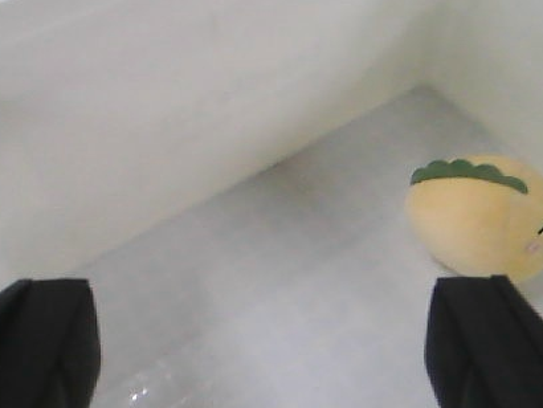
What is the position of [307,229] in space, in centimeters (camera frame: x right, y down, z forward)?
(2.3, 1.7, 43.0)

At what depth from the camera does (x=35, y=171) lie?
1.068 ft

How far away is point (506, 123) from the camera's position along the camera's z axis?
1.454 ft

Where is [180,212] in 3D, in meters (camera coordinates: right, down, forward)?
(-0.060, 0.006, 0.434)

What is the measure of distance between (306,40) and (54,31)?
152mm

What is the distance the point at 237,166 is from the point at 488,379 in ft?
1.15

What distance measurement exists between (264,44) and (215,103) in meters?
0.04

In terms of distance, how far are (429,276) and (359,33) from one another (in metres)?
0.15

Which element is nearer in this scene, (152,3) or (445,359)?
(445,359)

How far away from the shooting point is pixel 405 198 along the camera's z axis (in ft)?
1.44

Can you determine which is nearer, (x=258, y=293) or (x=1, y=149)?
(x=1, y=149)

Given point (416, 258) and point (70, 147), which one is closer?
point (70, 147)

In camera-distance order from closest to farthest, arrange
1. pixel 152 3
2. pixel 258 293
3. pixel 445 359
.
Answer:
pixel 445 359 → pixel 152 3 → pixel 258 293

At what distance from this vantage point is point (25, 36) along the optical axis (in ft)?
0.86

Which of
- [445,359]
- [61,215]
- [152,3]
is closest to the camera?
[445,359]

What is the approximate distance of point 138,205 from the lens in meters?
0.40

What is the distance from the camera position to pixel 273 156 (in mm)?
449

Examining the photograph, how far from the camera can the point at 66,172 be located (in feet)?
1.11

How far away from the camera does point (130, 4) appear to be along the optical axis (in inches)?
10.96

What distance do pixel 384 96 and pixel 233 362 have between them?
8.62 inches

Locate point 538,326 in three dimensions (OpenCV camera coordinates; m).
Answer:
(0.038, 0.017, 0.095)

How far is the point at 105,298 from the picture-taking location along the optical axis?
402mm

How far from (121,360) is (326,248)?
14.1 cm
